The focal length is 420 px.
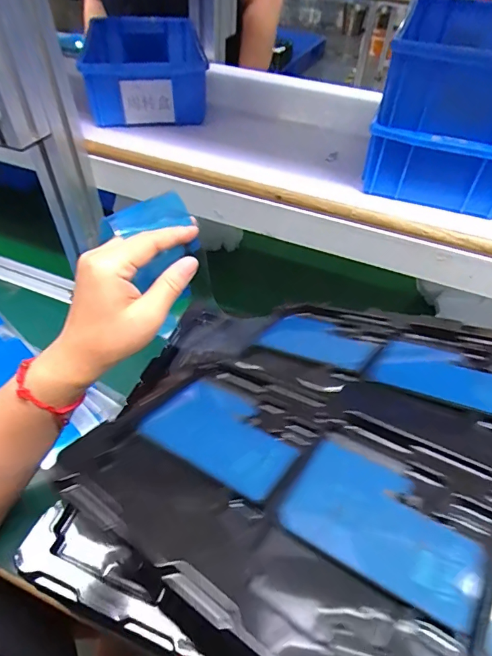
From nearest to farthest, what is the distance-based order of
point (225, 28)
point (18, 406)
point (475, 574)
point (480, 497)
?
point (475, 574) < point (480, 497) < point (18, 406) < point (225, 28)

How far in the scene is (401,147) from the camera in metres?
0.357

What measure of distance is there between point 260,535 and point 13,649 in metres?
0.404

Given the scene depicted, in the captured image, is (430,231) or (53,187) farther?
(53,187)

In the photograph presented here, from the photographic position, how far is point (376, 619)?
0.602 feet

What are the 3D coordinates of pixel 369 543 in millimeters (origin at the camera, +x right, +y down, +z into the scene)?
(60, 104, 205)

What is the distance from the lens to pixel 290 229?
500 mm

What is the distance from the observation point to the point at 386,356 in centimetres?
32.8

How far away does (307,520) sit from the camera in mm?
212

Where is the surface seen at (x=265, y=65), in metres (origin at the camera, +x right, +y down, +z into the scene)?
(0.045, -0.613, 0.990)

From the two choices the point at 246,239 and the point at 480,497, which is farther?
the point at 246,239

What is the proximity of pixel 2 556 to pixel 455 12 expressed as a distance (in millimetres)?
682

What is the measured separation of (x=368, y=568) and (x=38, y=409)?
24.9 cm

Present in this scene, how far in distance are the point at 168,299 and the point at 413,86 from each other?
24.5cm

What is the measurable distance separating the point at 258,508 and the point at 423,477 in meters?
0.092

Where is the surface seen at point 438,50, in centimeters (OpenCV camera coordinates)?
(13.7, -19.7, 30.2)

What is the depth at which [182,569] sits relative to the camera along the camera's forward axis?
189 mm

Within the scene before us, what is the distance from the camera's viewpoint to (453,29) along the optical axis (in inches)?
17.14

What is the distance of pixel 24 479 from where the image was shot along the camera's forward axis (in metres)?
0.366

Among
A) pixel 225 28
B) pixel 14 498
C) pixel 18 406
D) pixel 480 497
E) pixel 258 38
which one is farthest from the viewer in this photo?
pixel 258 38

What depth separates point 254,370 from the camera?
308 mm

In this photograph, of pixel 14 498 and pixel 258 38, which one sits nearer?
pixel 14 498

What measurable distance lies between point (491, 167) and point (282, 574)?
1.109 ft
